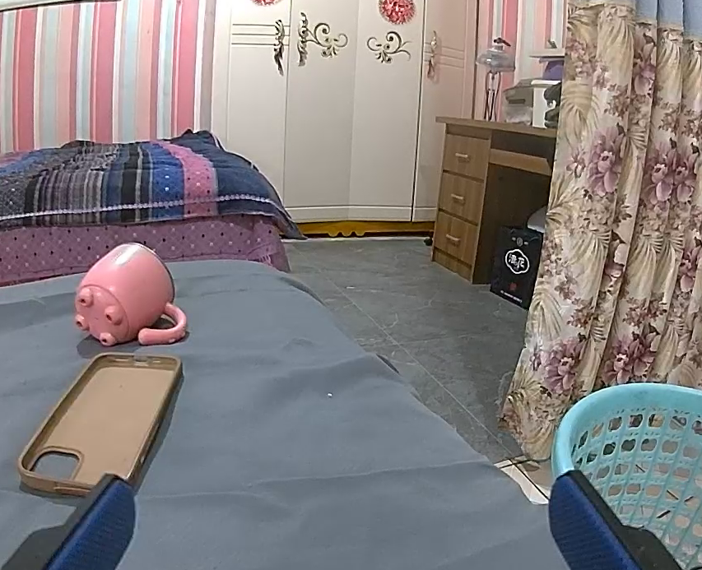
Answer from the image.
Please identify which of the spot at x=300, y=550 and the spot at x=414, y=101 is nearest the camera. The spot at x=300, y=550.
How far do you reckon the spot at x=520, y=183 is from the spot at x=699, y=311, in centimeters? 125.4 centimetres.
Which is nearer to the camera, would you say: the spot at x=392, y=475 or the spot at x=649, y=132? The spot at x=392, y=475.
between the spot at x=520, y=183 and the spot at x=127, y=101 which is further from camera The spot at x=127, y=101.
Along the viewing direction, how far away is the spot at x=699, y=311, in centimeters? 101.0 centimetres.
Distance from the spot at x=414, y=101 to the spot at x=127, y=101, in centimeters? 174.7 centimetres.
